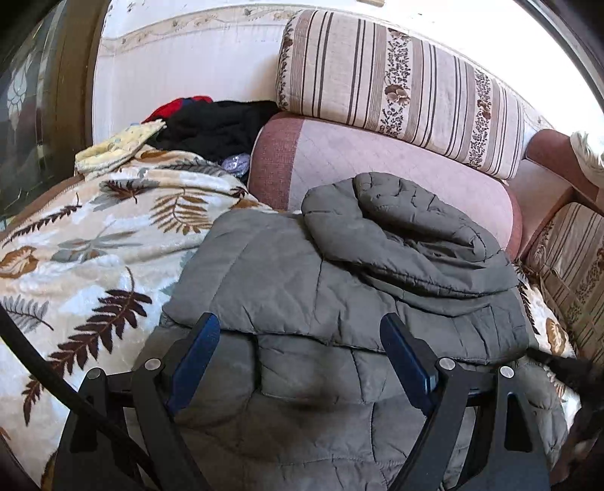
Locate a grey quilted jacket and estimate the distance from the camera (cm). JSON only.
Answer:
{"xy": [286, 286], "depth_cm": 17.3}

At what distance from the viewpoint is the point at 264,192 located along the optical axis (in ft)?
1.626

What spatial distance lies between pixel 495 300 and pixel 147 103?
1.135 metres

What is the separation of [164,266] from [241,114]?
48.1 centimetres

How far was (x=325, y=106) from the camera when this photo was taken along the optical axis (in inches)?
17.15

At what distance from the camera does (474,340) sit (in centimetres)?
16.9

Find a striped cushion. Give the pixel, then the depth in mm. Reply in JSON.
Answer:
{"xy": [396, 83], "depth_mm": 396}

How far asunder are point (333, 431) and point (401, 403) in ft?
0.212

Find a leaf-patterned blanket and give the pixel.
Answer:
[94,264]

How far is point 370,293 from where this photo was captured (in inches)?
7.32

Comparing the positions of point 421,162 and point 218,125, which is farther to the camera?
point 218,125

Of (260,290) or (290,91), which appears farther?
(290,91)

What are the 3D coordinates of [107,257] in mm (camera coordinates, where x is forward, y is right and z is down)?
(223, -249, 7)

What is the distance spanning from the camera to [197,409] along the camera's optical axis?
0.122 meters

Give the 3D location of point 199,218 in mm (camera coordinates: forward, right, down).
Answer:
(368, -172, -58)

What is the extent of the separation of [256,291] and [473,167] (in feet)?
2.175

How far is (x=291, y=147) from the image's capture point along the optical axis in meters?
0.454

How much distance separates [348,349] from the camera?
15.8 centimetres

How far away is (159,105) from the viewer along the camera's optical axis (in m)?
0.632

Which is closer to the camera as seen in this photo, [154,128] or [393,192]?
[393,192]

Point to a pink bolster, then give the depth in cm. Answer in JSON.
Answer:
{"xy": [377, 162], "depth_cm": 44.8}
